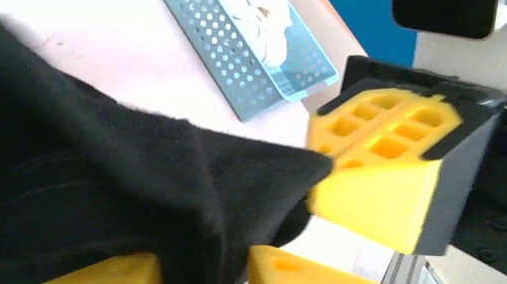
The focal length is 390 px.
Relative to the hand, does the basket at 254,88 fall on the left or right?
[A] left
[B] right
[B]
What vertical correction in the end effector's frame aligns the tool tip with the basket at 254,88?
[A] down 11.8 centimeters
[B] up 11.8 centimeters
[A]
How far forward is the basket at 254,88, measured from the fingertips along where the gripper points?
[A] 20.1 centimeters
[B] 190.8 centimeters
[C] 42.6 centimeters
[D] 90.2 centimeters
[C]
